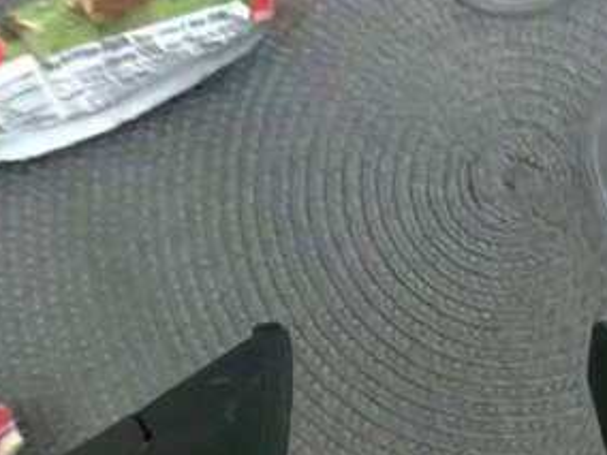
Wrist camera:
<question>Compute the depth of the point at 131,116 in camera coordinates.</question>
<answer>around 22.5 cm</answer>
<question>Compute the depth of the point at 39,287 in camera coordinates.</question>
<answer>around 22.9 cm</answer>
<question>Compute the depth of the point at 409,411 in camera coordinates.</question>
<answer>around 20.9 cm</answer>
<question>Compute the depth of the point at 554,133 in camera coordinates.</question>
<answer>around 21.4 cm</answer>
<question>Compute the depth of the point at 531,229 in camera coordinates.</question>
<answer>around 21.1 cm</answer>
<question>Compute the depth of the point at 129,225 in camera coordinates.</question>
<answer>around 22.8 cm</answer>
